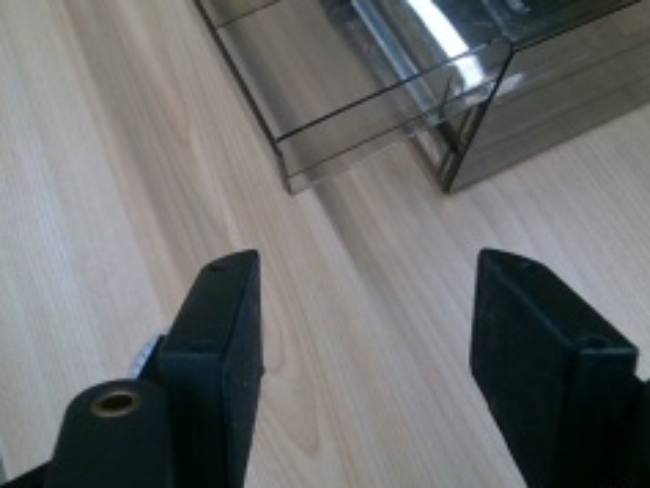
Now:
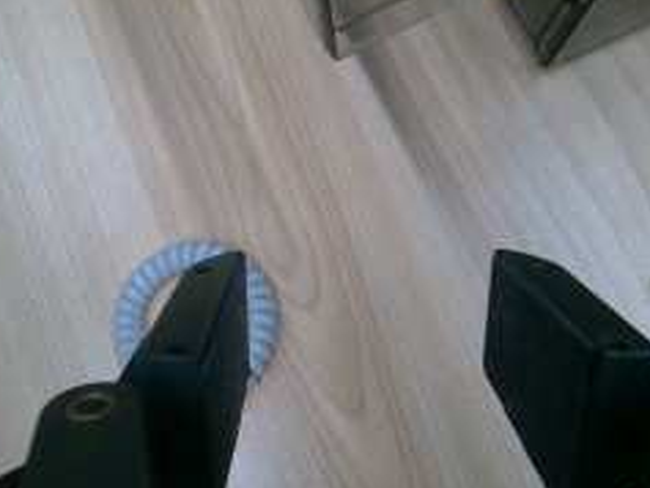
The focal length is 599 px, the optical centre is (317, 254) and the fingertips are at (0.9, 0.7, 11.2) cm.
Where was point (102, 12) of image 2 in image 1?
[122, 154]
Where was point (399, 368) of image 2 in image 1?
[345, 415]
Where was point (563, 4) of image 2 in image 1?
[450, 152]
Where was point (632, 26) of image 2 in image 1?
[507, 163]
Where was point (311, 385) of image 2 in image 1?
[278, 430]
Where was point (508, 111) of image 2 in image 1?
[421, 223]
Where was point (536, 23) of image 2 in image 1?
[437, 162]
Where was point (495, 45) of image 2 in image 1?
[411, 177]
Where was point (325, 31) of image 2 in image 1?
[282, 178]
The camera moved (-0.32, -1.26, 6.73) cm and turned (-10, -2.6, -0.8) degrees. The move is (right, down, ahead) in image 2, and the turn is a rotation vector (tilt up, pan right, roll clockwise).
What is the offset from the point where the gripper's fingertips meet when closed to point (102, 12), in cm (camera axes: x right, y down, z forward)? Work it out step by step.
Same point in image 1: (122, 154)
Lens distortion: small
Without the rotation = (122, 154) rotated by (10, 2.6, 0.8) degrees = (146, 42)
Shift in x = 146 - 102 = 44 px
Pixels from centre = 146 - 317 = -171 px
Depth = (focal length · move right - pixels from centre · move ahead) / shift = (599 · (-0.32) - (-171) · 6.73) / 44 = (-191.68 - (-1150.83)) / 44 = 959.15 / 44 = 21.8 cm
Right of the camera = (x - centre x) · depth / focal length = (102 - 317) · 21.8 / 599 = -7.8 cm
Down from the camera = (y - centre y) · depth / focal length = (12 - 254) · 21.8 / 599 = -8.8 cm
From the fingertips = (right, down, depth) - fingertips = (-7.8, -8.8, 21.8) - (0.9, 0.7, 11.2) = (-8.7, -9.5, 10.6) cm
Between the fingers? no
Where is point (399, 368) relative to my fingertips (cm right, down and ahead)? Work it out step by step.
Same point in image 1: (345, 415)
Lens distortion: small
Without the rotation = (345, 415) rotated by (10, 2.6, 0.8) degrees = (370, 308)
Shift in y = 308 - 368 = -60 px
Pixels from centre = 308 - 254 = 54 px
Depth = (focal length · move down - pixels from centre · move ahead) / shift = (599 · (-1.26) - 54 · 6.73) / (-60) = (-754.74 - 363.42) / (-60) = -1118.16 / (-60) = 18.6 cm
Right of the camera = (x - centre x) · depth / focal length = (399 - 317) · 18.6 / 599 = 2.5 cm
Down from the camera = (y - centre y) · depth / focal length = (368 - 254) · 18.6 / 599 = 3.5 cm
From the fingertips = (right, down, depth) - fingertips = (2.5, 3.5, 18.6) - (0.9, 0.7, 11.2) = (1.6, 2.8, 7.4) cm
Between the fingers? no
